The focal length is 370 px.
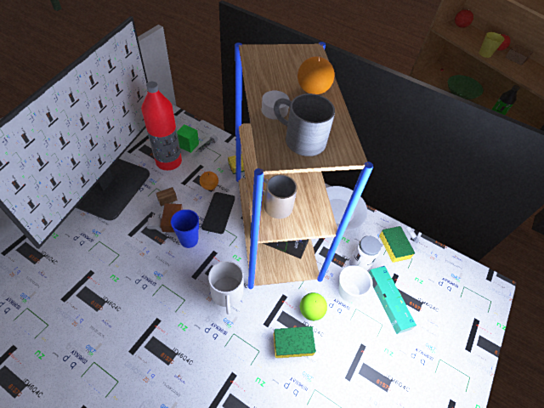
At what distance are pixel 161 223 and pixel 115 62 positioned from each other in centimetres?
45.9

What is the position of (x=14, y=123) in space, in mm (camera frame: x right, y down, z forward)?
(-538, -168, 781)

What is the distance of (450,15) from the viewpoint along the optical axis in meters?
1.829

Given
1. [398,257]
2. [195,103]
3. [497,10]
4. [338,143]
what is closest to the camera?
[338,143]

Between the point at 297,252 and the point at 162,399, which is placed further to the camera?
the point at 297,252

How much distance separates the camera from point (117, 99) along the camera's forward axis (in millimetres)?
1071

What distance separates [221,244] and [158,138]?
375 millimetres

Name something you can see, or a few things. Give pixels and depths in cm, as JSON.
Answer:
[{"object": "block", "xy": [167, 215], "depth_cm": 110.9}, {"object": "mug", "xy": [303, 131], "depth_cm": 62.4}, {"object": "monitor", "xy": [76, 139], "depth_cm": 96.8}]

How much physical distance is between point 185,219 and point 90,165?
1.010ft

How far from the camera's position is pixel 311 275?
3.481 ft

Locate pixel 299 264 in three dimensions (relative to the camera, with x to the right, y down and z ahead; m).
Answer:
(0.080, 0.175, 1.078)

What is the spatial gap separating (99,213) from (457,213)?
1.306 meters

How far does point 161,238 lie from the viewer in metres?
1.104

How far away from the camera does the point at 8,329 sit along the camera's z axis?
0.925 metres

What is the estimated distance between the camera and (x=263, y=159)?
65.7cm

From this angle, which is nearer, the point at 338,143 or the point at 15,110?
the point at 338,143

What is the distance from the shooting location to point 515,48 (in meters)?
1.674

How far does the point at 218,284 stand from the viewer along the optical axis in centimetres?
103.0
